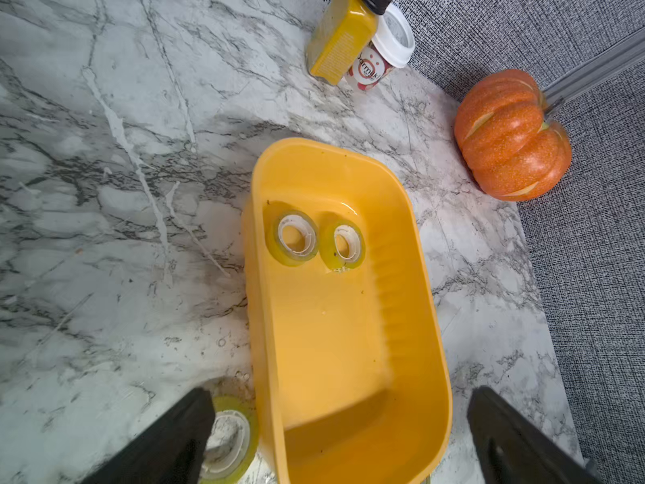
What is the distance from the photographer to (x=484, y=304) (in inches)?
16.20

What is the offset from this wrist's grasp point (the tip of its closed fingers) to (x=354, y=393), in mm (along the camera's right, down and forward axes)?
(25, 76, 147)

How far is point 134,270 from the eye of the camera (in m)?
0.180

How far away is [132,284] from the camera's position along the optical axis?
6.98 inches

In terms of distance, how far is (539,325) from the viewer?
51.0 cm

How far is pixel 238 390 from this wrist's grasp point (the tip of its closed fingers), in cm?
12.7

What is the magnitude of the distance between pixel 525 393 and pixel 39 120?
24.76 inches

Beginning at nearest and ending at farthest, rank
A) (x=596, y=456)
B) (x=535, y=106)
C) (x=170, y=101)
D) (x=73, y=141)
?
(x=73, y=141) < (x=170, y=101) < (x=535, y=106) < (x=596, y=456)

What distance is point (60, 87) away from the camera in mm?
185

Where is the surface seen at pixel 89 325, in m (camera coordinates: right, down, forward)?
(-0.133, 0.045, 0.162)

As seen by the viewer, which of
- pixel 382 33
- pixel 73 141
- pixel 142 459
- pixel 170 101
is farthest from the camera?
pixel 382 33

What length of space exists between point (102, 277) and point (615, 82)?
861 millimetres

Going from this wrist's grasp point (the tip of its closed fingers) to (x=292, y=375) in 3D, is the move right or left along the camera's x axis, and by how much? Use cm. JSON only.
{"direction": "left", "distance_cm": 2.8}

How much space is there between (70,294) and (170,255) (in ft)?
0.175

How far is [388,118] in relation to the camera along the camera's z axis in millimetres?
390

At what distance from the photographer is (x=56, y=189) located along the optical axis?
17.0cm

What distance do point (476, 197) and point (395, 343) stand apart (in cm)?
35.6

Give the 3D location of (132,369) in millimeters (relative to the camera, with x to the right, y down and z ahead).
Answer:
(-113, 71, 166)

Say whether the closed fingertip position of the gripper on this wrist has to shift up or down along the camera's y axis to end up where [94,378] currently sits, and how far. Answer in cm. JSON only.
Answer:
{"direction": "down", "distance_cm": 2.0}

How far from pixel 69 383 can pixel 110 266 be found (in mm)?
61

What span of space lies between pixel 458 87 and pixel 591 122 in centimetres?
28.5

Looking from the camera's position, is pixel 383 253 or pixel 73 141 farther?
pixel 383 253

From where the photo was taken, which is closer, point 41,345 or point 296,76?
point 41,345

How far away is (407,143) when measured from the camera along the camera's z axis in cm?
40.3

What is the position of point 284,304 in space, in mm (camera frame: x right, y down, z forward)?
(-30, 49, 224)

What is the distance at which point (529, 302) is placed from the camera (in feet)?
1.666

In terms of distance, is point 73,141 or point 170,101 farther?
point 170,101
